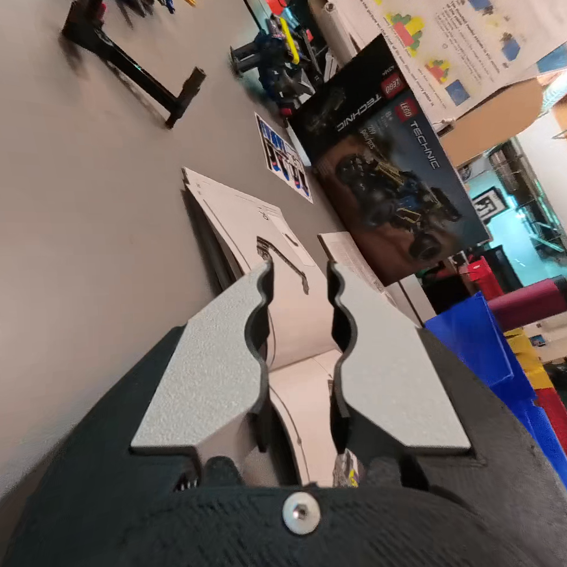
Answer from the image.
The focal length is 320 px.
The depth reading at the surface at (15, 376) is 99 millimetres.
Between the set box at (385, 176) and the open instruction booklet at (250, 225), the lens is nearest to the open instruction booklet.
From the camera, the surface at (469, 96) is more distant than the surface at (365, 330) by 353 millimetres.
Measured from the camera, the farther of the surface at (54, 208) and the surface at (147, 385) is the surface at (54, 208).
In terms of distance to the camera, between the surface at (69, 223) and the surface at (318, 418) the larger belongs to the surface at (318, 418).
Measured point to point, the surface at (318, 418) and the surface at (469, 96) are 496 millimetres apart.
